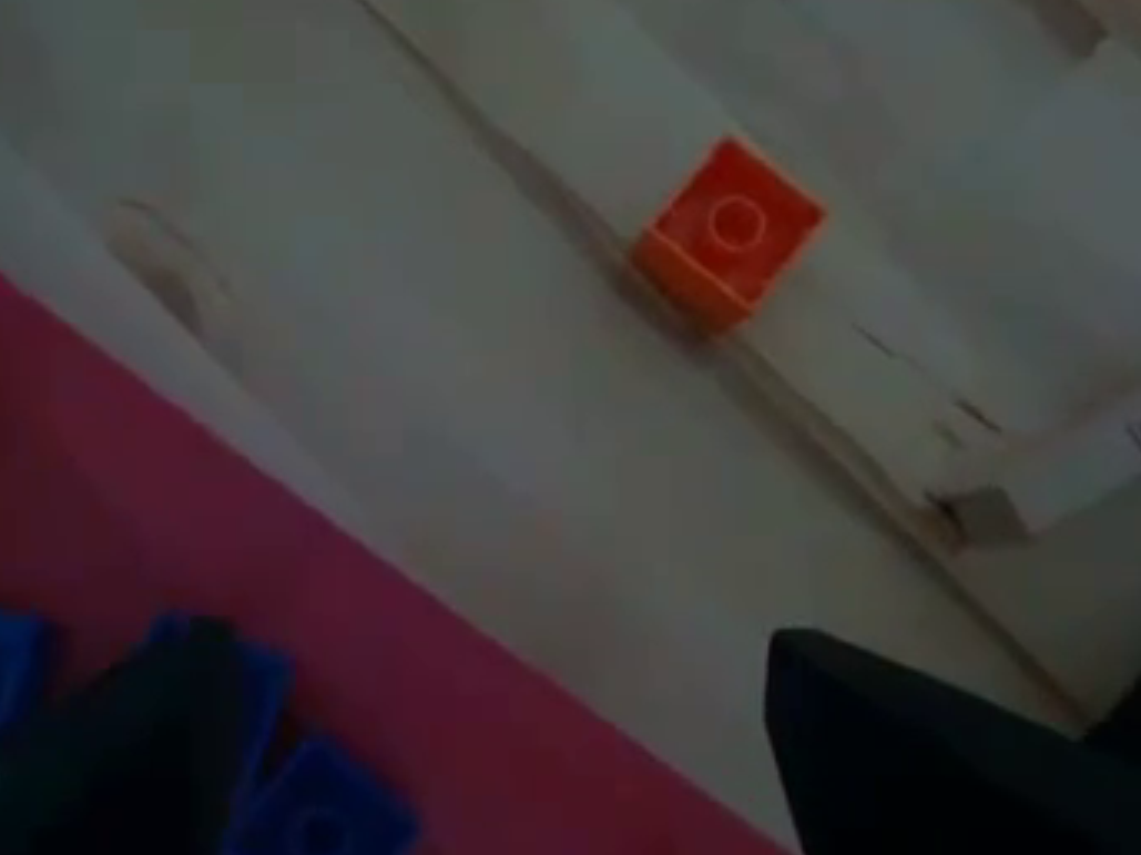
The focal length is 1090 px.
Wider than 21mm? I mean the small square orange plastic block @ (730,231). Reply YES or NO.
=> YES
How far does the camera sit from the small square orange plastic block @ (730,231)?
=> 255mm
